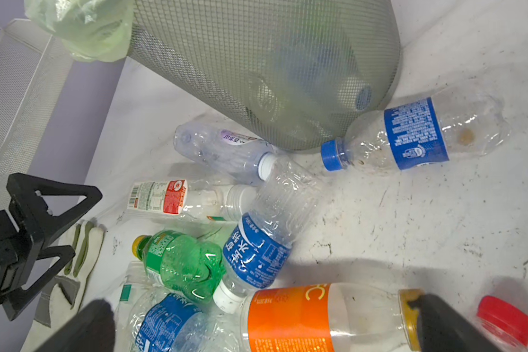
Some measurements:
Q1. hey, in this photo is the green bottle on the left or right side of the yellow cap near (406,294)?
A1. Left

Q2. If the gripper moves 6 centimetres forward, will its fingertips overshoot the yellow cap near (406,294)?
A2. No

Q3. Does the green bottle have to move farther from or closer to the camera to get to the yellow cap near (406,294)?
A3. Closer

